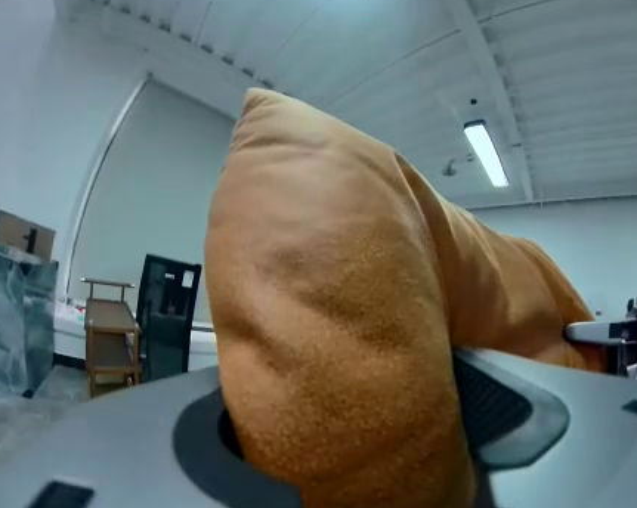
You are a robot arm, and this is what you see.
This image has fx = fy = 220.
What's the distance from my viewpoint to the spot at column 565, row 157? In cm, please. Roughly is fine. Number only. 146
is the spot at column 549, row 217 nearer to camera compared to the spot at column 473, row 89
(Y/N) N
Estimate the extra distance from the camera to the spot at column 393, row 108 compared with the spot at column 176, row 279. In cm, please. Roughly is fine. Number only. 44
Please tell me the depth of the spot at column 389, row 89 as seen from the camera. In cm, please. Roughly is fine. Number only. 170
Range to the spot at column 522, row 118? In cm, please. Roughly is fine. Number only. 136
